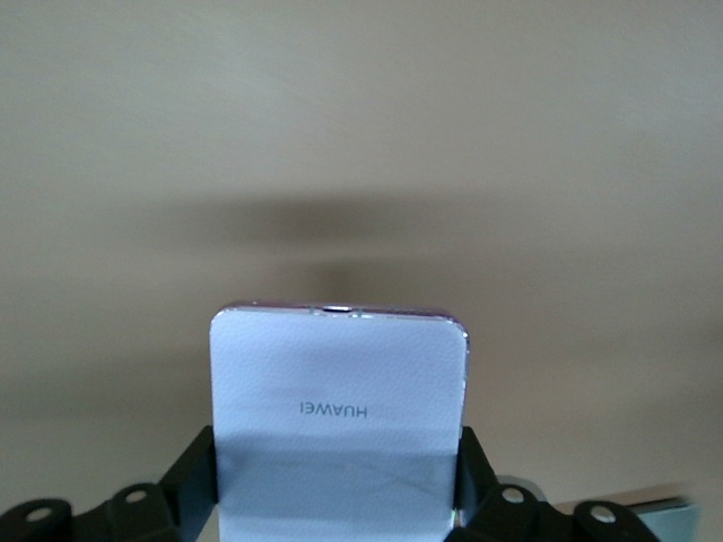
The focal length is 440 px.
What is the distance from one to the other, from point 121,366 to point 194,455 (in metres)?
0.190

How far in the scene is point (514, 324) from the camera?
12.88 inches

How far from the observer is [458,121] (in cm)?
28.0

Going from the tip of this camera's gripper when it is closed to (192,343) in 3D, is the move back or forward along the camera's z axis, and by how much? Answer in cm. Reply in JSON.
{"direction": "forward", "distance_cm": 12.6}

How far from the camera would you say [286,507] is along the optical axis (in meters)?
0.139

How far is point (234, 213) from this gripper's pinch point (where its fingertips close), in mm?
163

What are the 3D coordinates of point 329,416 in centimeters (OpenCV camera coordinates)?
(-1.1, 4.3, 13.3)

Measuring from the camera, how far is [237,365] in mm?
133

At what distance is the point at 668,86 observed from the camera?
0.297 metres

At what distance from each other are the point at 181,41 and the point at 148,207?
0.313ft

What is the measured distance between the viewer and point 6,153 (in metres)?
0.240

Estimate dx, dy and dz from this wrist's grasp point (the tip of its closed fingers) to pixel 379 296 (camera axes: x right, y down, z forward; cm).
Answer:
(2.0, -4.8, 14.0)

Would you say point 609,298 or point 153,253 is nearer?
point 153,253

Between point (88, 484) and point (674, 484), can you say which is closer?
point (88, 484)

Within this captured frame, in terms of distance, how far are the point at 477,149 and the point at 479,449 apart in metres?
0.209

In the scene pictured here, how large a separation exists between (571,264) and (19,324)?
0.369 meters

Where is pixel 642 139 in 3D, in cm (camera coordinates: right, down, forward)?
(19.5, -9.6, 30.5)

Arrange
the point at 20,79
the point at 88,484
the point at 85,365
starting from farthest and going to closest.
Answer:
the point at 88,484
the point at 85,365
the point at 20,79

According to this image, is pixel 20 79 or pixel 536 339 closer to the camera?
pixel 20 79

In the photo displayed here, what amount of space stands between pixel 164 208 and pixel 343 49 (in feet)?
0.469

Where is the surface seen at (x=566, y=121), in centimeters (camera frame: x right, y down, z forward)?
(13.5, -10.4, 29.2)

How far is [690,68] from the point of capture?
296 millimetres

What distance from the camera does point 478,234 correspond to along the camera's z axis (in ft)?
0.993

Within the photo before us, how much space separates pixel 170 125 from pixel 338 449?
0.210 metres

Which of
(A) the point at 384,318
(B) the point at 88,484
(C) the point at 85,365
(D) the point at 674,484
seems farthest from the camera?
(D) the point at 674,484

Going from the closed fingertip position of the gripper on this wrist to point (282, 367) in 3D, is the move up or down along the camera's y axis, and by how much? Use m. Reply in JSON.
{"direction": "up", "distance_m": 0.035}

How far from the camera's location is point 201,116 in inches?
9.94
